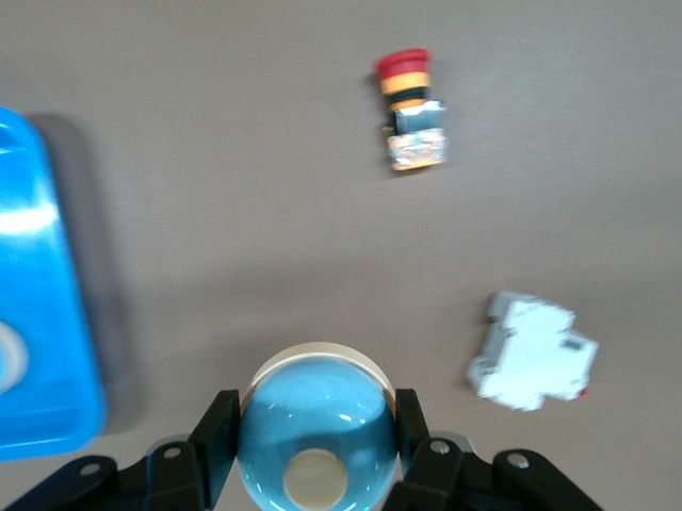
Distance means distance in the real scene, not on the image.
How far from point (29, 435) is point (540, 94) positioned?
1.586 feet

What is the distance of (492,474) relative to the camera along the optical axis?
107 mm

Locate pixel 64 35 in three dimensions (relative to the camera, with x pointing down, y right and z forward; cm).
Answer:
(-16.5, -20.8, 30.5)

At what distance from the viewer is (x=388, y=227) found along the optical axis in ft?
1.038

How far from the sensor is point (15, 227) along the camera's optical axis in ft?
1.060

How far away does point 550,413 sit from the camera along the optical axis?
0.333m

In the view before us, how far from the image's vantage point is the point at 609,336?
32.3 centimetres

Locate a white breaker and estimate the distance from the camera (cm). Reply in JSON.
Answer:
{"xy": [530, 352], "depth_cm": 29.0}

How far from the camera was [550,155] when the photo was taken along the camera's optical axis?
0.305m

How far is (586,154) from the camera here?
0.304 metres

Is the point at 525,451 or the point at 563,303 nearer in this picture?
the point at 525,451

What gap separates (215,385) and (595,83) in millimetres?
373

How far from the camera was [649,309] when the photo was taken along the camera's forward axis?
319 mm

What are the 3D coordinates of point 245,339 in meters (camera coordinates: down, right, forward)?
(0.066, -0.079, 0.333)

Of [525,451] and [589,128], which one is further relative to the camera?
[589,128]

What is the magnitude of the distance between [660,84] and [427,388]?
0.284 metres

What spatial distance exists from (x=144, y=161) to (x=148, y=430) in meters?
0.224

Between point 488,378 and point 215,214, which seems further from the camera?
point 215,214
